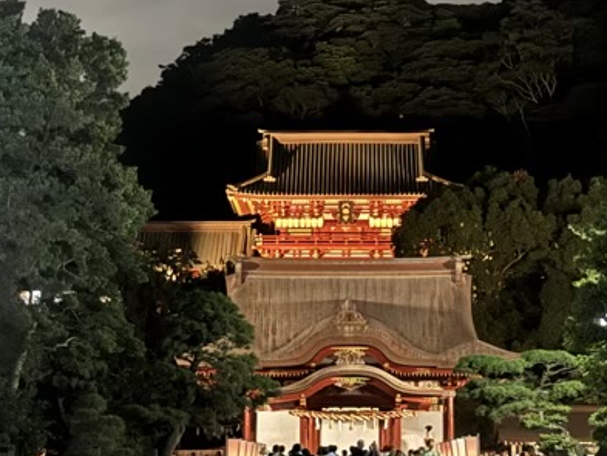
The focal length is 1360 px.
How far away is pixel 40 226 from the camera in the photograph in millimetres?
22115

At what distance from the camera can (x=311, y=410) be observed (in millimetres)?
42259

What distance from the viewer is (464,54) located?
66.5 metres

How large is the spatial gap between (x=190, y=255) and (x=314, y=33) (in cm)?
2648

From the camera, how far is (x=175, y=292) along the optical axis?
35.0 metres

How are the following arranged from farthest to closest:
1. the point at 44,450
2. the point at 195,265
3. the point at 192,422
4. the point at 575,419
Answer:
the point at 195,265, the point at 575,419, the point at 192,422, the point at 44,450

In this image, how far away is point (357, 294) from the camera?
46.1 meters

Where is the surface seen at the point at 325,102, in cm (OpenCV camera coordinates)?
(105, -610, 6617)

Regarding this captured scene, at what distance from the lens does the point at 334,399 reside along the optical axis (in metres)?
41.9

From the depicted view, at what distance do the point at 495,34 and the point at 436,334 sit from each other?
79.1ft

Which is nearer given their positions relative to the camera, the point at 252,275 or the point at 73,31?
the point at 73,31

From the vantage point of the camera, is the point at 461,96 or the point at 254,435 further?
the point at 461,96

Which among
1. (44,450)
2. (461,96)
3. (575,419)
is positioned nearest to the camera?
(44,450)

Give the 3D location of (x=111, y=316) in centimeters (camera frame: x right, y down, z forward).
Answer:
(-379, 174, 2717)

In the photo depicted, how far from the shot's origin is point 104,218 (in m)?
24.9

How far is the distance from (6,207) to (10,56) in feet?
9.19

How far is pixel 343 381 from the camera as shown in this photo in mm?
40461

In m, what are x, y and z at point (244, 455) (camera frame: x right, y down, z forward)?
(-1.46, 5.65, 34.27)

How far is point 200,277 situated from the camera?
5140cm

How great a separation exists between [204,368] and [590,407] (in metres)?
12.9

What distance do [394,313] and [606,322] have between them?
2185 centimetres

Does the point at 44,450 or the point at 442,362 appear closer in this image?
the point at 44,450

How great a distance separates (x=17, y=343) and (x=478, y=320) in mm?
26476
